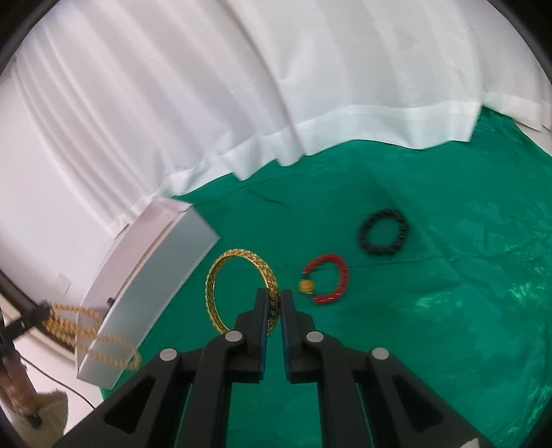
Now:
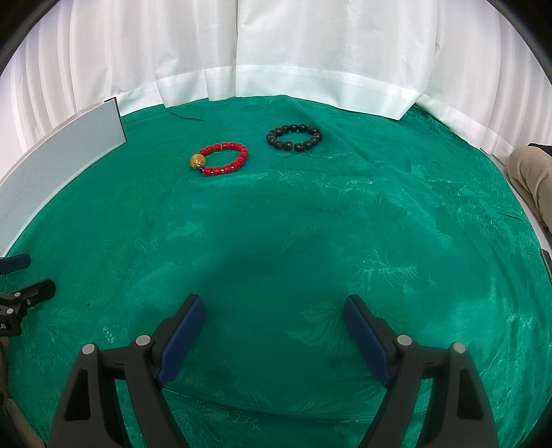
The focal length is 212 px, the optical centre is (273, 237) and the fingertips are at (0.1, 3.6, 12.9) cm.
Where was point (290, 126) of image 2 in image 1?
[375, 213]
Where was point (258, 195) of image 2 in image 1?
[373, 330]
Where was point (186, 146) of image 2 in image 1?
[285, 254]
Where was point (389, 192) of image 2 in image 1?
[470, 306]
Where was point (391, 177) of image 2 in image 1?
[471, 277]
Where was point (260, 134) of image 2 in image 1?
[350, 230]
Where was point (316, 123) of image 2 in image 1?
[398, 206]
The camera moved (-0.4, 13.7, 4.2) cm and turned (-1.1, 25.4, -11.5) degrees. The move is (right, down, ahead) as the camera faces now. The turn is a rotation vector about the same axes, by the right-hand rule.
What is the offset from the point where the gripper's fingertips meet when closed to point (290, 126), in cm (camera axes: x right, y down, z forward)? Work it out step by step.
Match in image 1: (375, 213)
Lens distortion: too large to triangulate
Depth ≈ 27.2 cm
Right of the camera ≈ 2.4 cm
Down from the camera ≈ -15.9 cm
Offset = (right, down, depth) − fingertips = (2.4, -15.9, 27.2) − (0.1, 3.6, 12.9) = (2.3, -19.5, 14.3) cm
Between the fingers? no
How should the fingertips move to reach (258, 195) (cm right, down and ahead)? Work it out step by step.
Match in image 1: (373, 330)
Lens distortion: too large to triangulate
Depth ≈ 17.8 cm
Right of the camera = (x − centre x) × depth ÷ focal length = (258 − 273) × 17.8 ÷ 212 = -1.3 cm
Down from the camera = (y − centre y) × depth ÷ focal length = (195 − 237) × 17.8 ÷ 212 = -3.5 cm
Offset = (right, down, depth) − fingertips = (-1.3, -3.5, 17.8) − (0.1, 3.6, 12.9) = (-1.4, -7.1, 4.9) cm
Between the fingers? no
